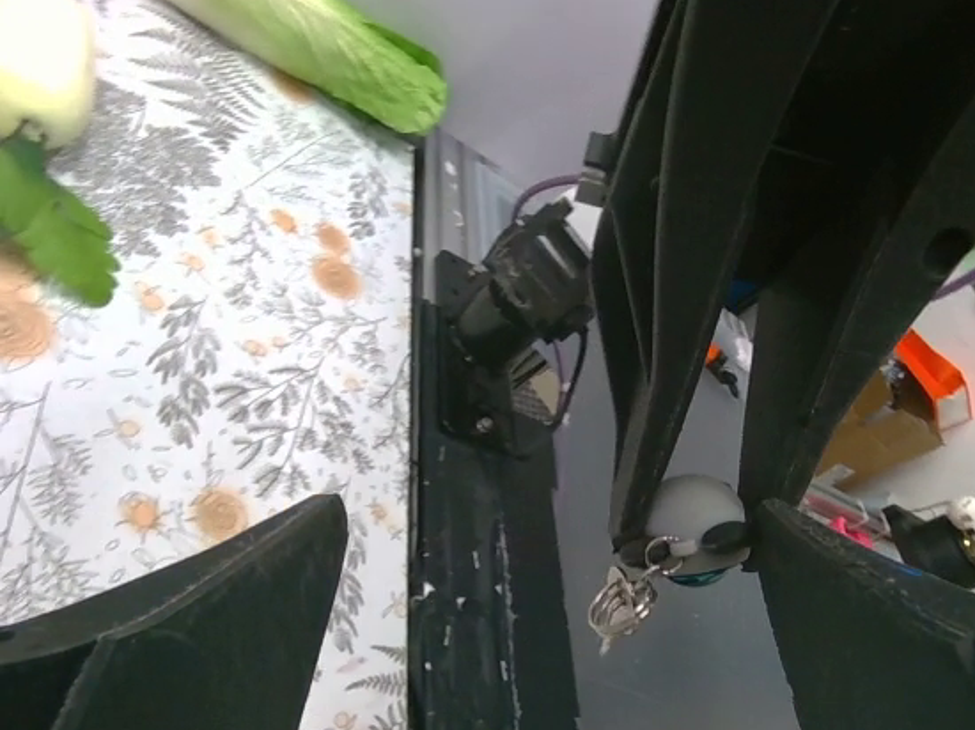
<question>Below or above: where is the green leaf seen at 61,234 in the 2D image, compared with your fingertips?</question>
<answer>Above.</answer>
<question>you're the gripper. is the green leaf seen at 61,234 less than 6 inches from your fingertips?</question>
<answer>No.</answer>
